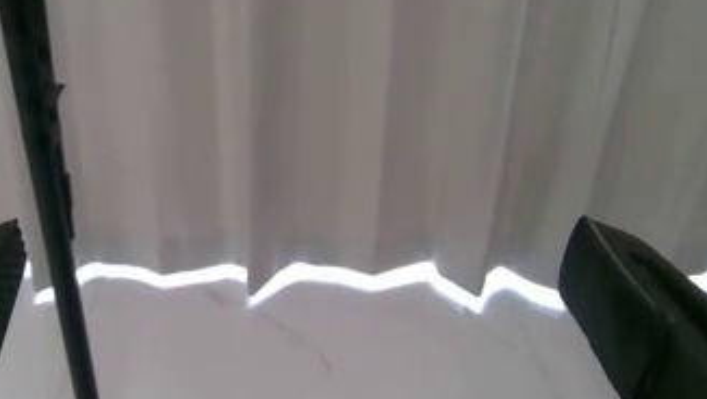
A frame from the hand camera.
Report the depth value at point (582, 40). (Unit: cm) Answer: 125.9 centimeters
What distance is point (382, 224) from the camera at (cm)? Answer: 138.8 centimeters
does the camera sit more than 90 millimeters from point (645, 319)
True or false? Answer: true
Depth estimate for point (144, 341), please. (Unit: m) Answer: 1.211 meters
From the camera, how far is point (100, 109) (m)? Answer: 1.235 meters
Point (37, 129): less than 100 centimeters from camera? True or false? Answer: true
